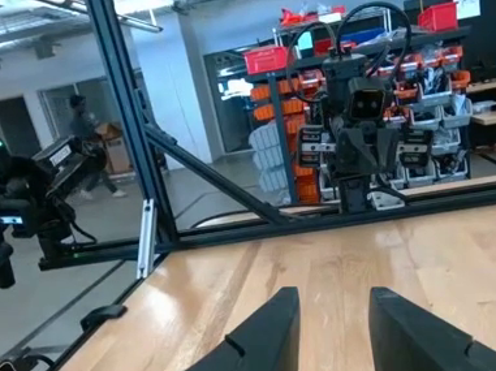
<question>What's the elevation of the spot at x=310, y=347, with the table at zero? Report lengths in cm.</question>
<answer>Approx. 0.0 centimeters</answer>
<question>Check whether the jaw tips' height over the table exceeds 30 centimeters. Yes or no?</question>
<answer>No</answer>
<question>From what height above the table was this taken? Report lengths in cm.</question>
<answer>Approx. 24.8 centimeters</answer>
